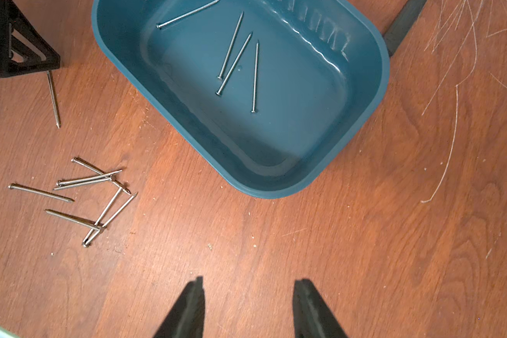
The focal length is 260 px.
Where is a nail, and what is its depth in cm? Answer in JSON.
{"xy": [14, 185], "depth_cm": 28.3}
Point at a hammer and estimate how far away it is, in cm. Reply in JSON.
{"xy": [408, 10], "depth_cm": 25.6}
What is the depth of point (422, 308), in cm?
24.2
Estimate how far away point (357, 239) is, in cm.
25.0
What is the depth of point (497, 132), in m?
0.25
